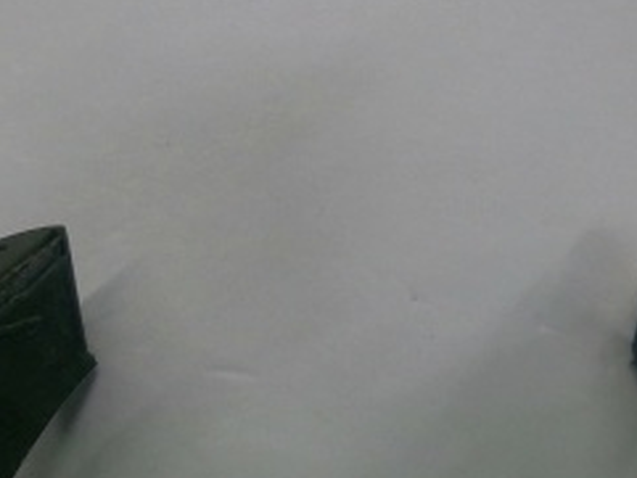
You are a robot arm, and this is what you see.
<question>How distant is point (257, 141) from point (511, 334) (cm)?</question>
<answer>About 5.9 cm, straight-line.</answer>
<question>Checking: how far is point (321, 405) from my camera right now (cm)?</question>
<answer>The camera is 9.3 cm from point (321, 405).</answer>
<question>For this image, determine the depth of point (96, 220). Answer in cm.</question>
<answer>Roughly 10.6 cm.</answer>
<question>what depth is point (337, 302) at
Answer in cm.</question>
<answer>10.0 cm.</answer>
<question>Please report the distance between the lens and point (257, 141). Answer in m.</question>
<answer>Approximately 0.113 m.</answer>
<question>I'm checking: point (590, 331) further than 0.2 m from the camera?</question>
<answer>No</answer>
